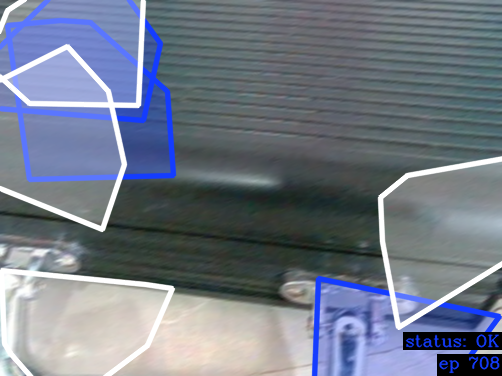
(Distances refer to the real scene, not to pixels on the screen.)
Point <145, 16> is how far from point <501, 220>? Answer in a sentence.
The vector from point <501, 220> to point <145, 16> has a length of 5 in.
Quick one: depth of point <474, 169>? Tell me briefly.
Measured from the camera, point <474, 169> is 5 in away.
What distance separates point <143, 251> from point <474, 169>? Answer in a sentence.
A string stretched from point <143, 251> to point <474, 169> would measure 3 in.
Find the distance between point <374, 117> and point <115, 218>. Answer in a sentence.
The segment joining point <374, 117> and point <115, 218> has a length of 3 in.
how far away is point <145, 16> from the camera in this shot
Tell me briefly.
Measured from the camera, point <145, 16> is 6 in away.
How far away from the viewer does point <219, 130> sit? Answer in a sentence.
Seen from the camera, point <219, 130> lies at a depth of 5 in.
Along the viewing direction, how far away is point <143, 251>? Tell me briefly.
Measured from the camera, point <143, 251> is 6 in away.
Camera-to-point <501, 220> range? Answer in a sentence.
From the viewpoint of this photo, point <501, 220> is 5 in away.
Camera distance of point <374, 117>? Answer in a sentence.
From the viewpoint of this photo, point <374, 117> is 5 in away.
